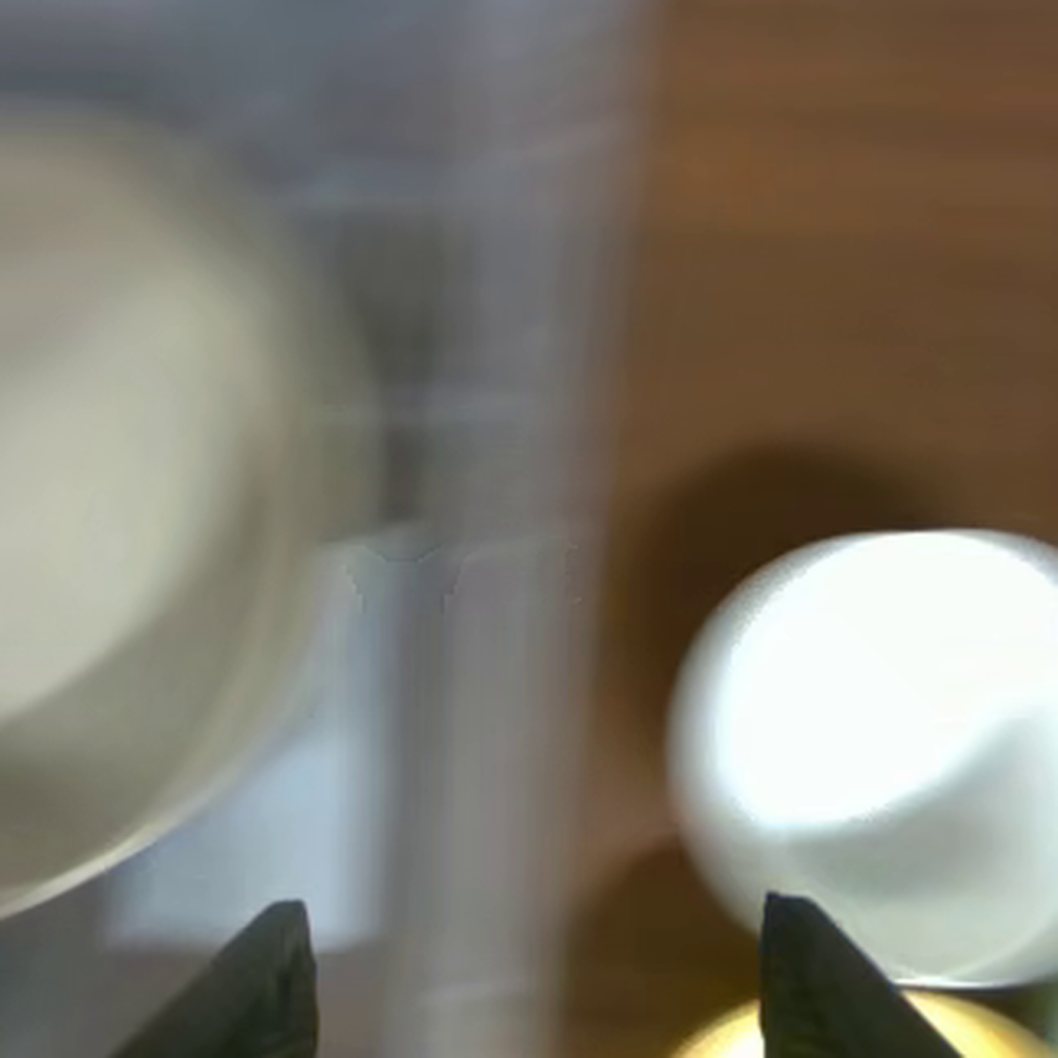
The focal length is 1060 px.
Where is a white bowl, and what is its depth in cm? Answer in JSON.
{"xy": [932, 755], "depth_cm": 32.5}
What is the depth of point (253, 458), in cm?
29.0
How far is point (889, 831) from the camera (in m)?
0.32
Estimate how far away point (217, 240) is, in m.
0.27
